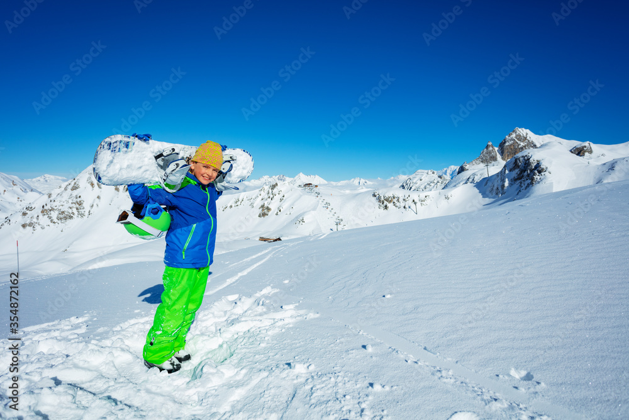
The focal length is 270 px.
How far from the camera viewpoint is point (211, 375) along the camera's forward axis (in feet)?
7.13

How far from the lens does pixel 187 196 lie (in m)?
2.66

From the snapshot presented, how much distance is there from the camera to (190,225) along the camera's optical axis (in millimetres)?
2662

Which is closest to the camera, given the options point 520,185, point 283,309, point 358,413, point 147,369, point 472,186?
point 358,413

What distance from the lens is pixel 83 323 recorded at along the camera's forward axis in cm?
346

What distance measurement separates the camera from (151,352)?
2361mm

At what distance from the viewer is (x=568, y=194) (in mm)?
8750

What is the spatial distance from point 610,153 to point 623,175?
197 ft

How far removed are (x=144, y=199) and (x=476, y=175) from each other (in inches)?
3316

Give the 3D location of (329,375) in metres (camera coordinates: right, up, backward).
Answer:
(0.11, -1.25, -2.05)

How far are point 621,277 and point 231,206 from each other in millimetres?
51079

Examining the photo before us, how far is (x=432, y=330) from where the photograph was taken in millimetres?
2602

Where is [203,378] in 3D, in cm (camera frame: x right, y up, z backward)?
(-88, -133, -215)

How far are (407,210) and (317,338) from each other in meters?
39.6

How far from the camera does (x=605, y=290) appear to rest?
2672mm

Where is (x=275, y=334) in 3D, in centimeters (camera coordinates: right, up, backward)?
(-41, -130, -285)

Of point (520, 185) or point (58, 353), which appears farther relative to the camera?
point (520, 185)

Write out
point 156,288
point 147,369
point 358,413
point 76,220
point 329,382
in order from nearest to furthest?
1. point 358,413
2. point 329,382
3. point 147,369
4. point 156,288
5. point 76,220

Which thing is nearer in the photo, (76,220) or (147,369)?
(147,369)

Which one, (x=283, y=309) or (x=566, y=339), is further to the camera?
(x=283, y=309)

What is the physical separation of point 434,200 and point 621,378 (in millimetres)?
42357

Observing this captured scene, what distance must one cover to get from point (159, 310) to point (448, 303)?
302 centimetres

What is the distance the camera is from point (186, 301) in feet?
8.63
